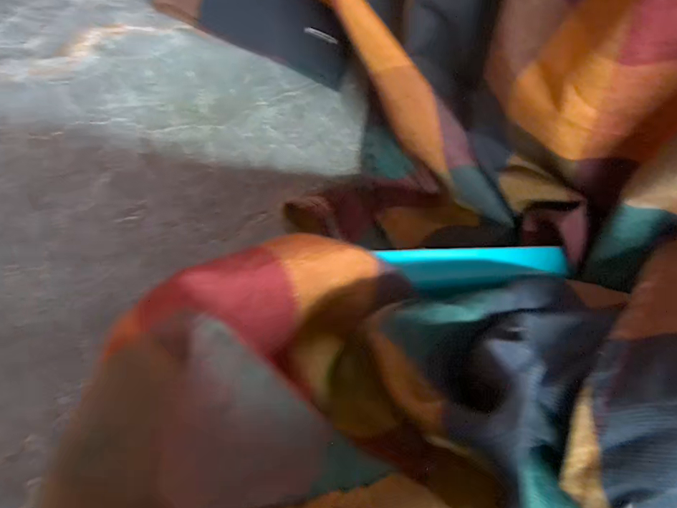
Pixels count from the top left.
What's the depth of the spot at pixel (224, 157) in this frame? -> 27.2 centimetres.
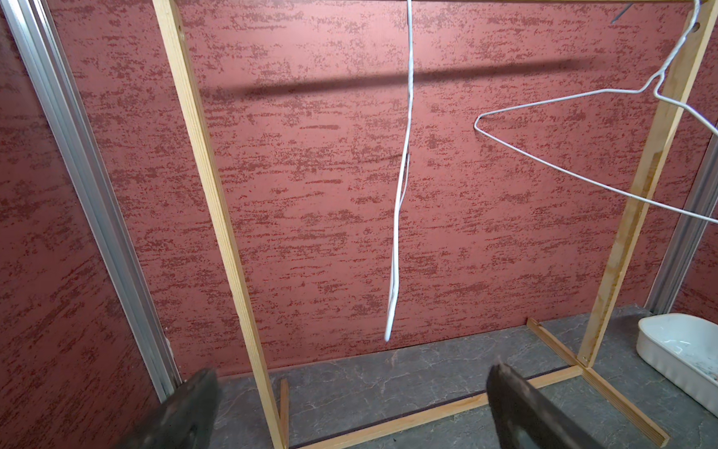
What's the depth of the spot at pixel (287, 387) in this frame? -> 55.7 centimetres.
